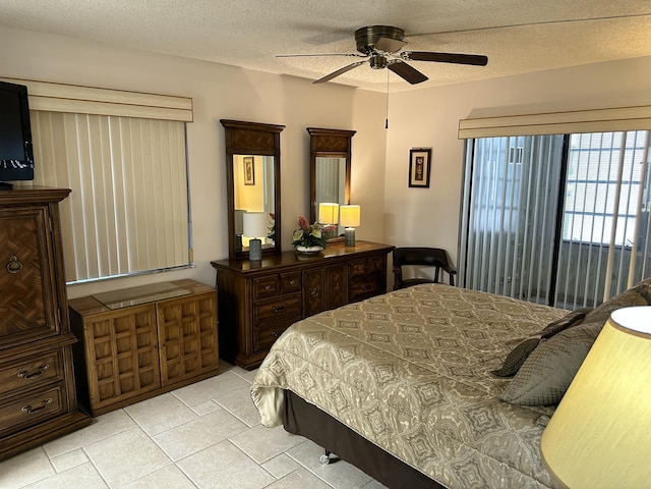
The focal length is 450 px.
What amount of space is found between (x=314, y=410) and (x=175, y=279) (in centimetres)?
190

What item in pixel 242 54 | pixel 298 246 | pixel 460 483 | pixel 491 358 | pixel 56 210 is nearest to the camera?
pixel 460 483

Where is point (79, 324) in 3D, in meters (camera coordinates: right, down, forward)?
(-1.67, 0.54, 3.08)

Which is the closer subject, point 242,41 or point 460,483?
point 460,483

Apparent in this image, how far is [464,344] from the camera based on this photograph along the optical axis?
8.25ft

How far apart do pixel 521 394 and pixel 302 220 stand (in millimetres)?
2957

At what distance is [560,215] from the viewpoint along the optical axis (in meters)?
4.15

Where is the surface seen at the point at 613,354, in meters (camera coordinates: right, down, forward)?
(0.50, 0.19, 0.78)

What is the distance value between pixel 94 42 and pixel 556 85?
3.81 metres

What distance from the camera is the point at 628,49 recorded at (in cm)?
335

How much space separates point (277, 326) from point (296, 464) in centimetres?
148

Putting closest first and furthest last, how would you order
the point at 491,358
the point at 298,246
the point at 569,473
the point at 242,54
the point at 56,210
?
the point at 569,473 < the point at 491,358 < the point at 56,210 < the point at 242,54 < the point at 298,246

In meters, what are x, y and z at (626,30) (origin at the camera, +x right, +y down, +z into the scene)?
(1.92, -1.37, 2.89)

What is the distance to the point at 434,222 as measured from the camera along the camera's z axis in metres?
5.11

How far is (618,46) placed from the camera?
3.27m

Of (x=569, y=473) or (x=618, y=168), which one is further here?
(x=618, y=168)

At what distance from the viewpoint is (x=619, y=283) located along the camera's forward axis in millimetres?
3844

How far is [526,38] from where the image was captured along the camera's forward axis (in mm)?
3062

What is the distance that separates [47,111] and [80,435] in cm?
216

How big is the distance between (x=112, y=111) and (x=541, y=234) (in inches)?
151

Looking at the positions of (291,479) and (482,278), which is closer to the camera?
(291,479)

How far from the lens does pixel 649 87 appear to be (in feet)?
11.7

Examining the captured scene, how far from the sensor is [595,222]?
395 centimetres
